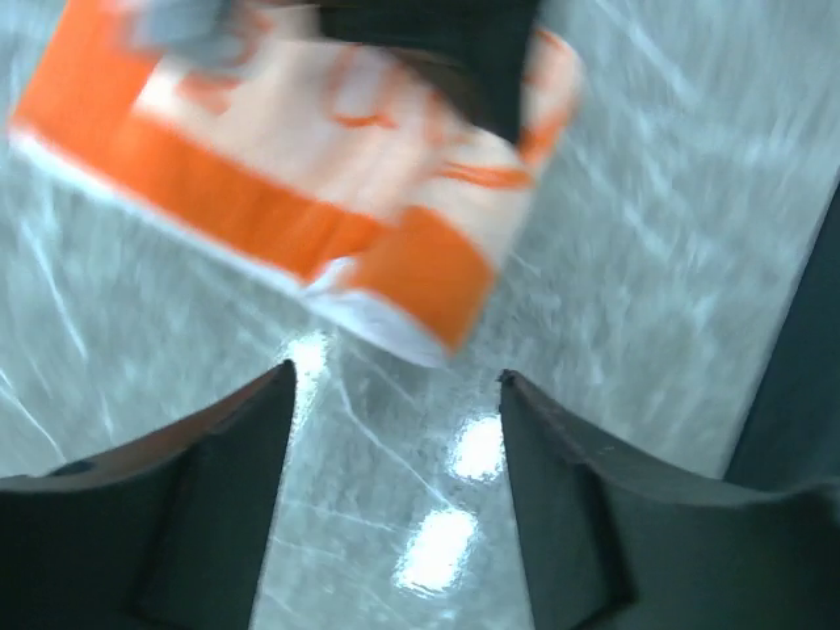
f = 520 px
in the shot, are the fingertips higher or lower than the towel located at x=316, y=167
lower
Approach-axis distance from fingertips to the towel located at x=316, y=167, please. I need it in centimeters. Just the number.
17
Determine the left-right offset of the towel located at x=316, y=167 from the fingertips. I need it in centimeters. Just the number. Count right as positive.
-5
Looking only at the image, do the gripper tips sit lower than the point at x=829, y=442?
no
